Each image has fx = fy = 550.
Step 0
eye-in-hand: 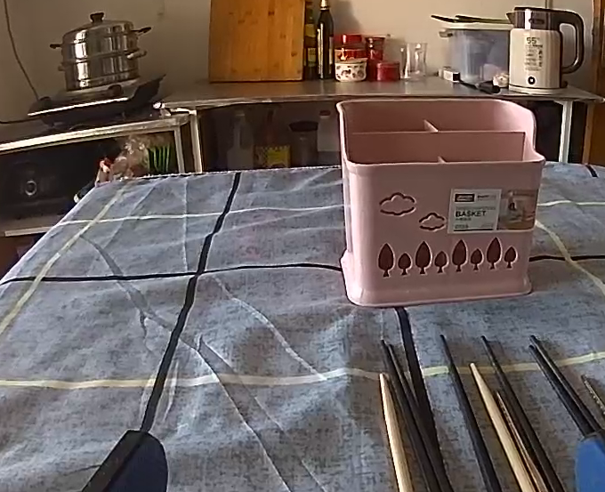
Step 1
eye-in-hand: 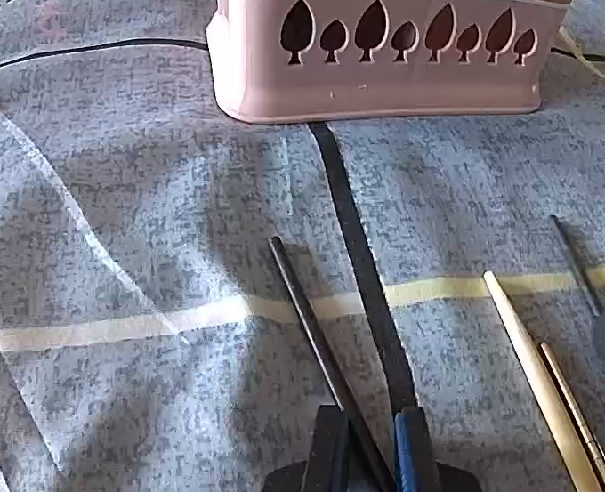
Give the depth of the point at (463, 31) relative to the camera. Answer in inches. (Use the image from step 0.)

Along the camera's viewing axis, the point at (463, 31) is 58.6 in out.

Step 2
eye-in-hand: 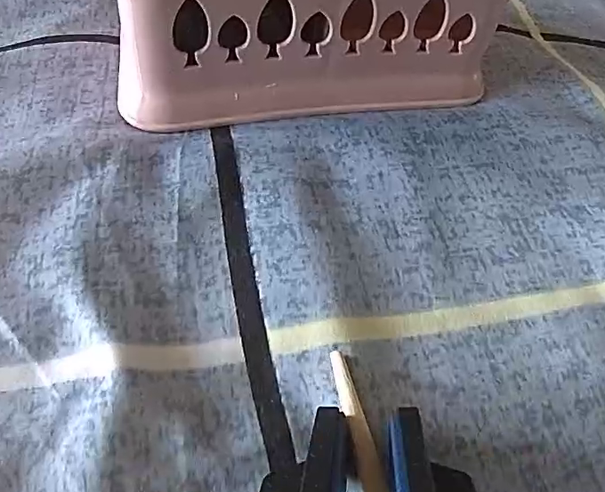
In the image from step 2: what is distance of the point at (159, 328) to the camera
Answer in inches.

The point at (159, 328) has a depth from the camera of 5.4 in.

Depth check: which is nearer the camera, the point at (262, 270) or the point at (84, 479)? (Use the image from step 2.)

Out of the point at (262, 270) and the point at (84, 479), closest to the camera is the point at (84, 479).

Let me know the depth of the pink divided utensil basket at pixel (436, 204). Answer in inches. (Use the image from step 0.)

The depth of the pink divided utensil basket at pixel (436, 204) is 15.0 in.

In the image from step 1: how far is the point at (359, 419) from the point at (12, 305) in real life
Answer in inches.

Measured point to point, the point at (12, 305) and the point at (359, 419) are 4.0 in apart.

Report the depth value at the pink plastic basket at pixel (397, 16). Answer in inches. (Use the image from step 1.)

From where the picture was taken, the pink plastic basket at pixel (397, 16) is about 7.4 in away.

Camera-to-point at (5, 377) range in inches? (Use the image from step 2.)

Looking through the camera, the point at (5, 377) is about 4.9 in away.

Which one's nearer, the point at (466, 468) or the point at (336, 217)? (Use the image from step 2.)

The nearer to the camera, of the point at (466, 468) and the point at (336, 217), is the point at (466, 468).

